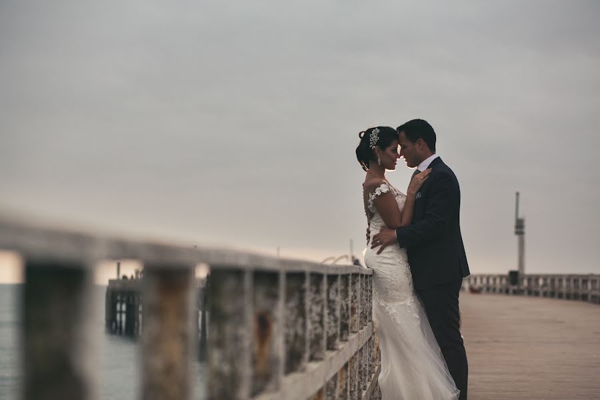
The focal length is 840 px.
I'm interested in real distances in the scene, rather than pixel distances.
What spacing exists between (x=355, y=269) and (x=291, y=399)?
2.11 meters

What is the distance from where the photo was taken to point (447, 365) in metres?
5.30

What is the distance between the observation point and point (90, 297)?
1.04 m

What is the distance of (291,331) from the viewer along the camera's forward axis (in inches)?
102

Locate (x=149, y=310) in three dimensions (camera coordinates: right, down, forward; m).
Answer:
(-0.25, 0.18, 1.41)

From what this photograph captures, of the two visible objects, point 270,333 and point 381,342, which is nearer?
point 270,333

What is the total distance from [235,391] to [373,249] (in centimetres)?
386

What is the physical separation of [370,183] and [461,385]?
1404 millimetres

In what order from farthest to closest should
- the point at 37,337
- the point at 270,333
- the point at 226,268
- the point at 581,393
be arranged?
the point at 581,393, the point at 270,333, the point at 226,268, the point at 37,337

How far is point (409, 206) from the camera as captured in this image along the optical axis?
17.8ft

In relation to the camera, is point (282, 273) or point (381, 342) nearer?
point (282, 273)

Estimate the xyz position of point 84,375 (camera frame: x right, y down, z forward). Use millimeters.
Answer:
(-268, 219, 1047)

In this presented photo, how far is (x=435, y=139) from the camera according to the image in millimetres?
5609

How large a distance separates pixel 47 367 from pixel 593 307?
92.1 ft

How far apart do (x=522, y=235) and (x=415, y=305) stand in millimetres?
51892

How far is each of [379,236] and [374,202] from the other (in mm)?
227

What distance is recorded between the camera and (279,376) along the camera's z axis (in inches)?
88.0

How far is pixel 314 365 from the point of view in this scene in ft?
9.57

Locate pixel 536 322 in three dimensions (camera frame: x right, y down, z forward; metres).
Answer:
(5.17, 2.68, 18.42)

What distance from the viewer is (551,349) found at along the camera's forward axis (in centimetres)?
1180

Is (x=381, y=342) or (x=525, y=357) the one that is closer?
(x=381, y=342)

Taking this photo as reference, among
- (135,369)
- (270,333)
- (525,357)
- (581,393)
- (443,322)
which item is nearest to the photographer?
(135,369)

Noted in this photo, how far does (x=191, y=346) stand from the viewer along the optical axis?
58.3 inches
